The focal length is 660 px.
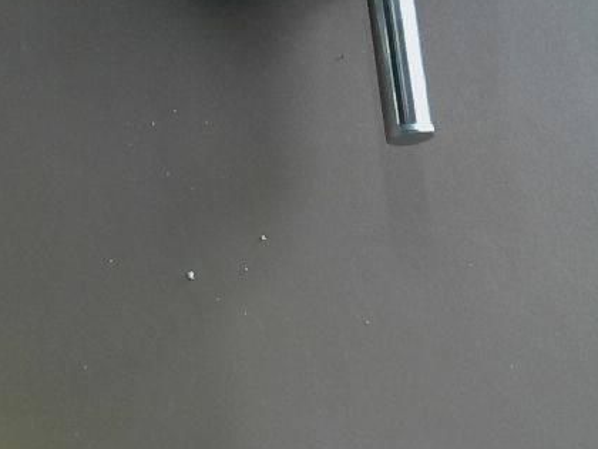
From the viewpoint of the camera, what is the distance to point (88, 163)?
1.002 feet

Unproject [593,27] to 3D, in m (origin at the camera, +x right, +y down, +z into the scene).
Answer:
(0.132, -0.089, 0.293)

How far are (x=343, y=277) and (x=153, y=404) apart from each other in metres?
0.104

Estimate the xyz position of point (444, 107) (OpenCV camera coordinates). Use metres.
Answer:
(0.066, -0.053, 0.296)

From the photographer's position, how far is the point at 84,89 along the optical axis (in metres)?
0.306

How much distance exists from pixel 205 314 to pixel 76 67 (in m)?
0.125

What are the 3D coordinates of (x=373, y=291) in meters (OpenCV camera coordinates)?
(0.034, 0.030, 0.296)

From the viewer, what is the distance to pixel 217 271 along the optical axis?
0.301 meters

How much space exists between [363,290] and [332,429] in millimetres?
65

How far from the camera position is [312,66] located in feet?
0.987

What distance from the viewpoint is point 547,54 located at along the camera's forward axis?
11.58 inches

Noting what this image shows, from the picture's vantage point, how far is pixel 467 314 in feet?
0.962

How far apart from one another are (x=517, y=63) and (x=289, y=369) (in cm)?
17.3

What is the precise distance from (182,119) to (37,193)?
74 mm

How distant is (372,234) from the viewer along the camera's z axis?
0.297 m

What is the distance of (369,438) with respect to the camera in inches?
11.60

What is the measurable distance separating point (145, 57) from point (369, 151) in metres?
0.109

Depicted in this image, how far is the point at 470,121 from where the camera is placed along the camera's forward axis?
296mm
